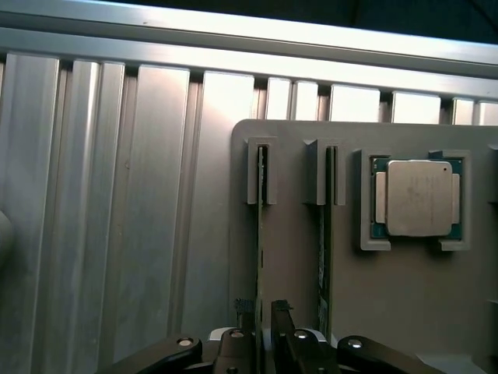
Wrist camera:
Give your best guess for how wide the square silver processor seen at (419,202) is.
roughly 38 millimetres
